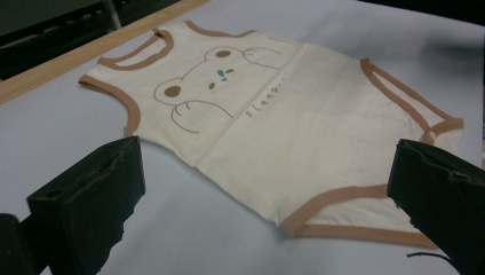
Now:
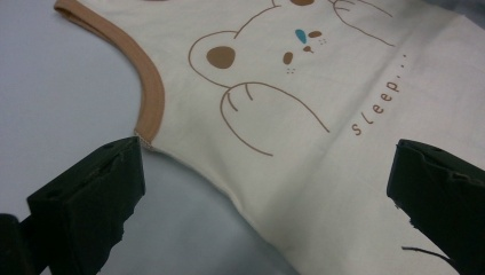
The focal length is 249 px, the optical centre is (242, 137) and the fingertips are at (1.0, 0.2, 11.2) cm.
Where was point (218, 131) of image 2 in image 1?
[169, 126]
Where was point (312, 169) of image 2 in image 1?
[220, 135]
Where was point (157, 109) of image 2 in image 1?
[136, 120]
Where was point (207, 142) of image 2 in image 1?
[163, 131]
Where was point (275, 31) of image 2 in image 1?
[205, 73]
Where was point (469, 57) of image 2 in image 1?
[326, 68]
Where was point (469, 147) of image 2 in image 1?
[318, 113]
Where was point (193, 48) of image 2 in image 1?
[157, 89]
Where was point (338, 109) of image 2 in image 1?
[239, 106]
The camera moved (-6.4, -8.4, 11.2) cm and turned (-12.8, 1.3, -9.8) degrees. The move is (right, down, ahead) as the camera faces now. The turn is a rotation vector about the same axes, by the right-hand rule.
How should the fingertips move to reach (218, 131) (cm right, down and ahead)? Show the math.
Match in image 1: (169, 126)
Lens distortion: small
Corrected for the turn = (169, 126) rotated by (12.8, -1.3, 9.8) degrees = (168, 55)
Parallax in y = 55 - 131 = -76 px
Pixels from centre = 55 - 137 = -82 px
Depth = (focal length * move down - pixels from centre * move ahead) / parallax = (249 * (-8.4) - (-82) * 11.2) / (-76) = (-2091.6 - (-918.4)) / (-76) = -1173.2 / (-76) = 15.4 cm
Right of the camera = (x - centre x) * depth / focal length = (218 - 242) * 15.4 / 249 = -1.5 cm
Down from the camera = (y - centre y) * depth / focal length = (131 - 137) * 15.4 / 249 = -0.4 cm
From the fingertips = (right, down, depth) - fingertips = (-1.5, -0.4, 15.4) - (1.0, 0.2, 11.2) = (-2.5, -0.6, 4.2) cm
Between the fingers? no
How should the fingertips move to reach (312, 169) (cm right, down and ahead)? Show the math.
Match in image 1: (220, 135)
Lens distortion: small
Corrected for the turn = (220, 135) rotated by (12.8, -1.3, 9.8) degrees = (219, 74)
Parallax in y = 74 - 169 = -95 px
Pixels from centre = 74 - 137 = -63 px
Depth = (focal length * move down - pixels from centre * move ahead) / parallax = (249 * (-8.4) - (-63) * 11.2) / (-95) = (-2091.6 - (-705.6)) / (-95) = -1386 / (-95) = 14.6 cm
Right of the camera = (x - centre x) * depth / focal length = (312 - 242) * 14.6 / 249 = 4.1 cm
Down from the camera = (y - centre y) * depth / focal length = (169 - 137) * 14.6 / 249 = 1.9 cm
From the fingertips = (right, down, depth) - fingertips = (4.1, 1.9, 14.6) - (1.0, 0.2, 11.2) = (3.1, 1.7, 3.4) cm
Between the fingers? no
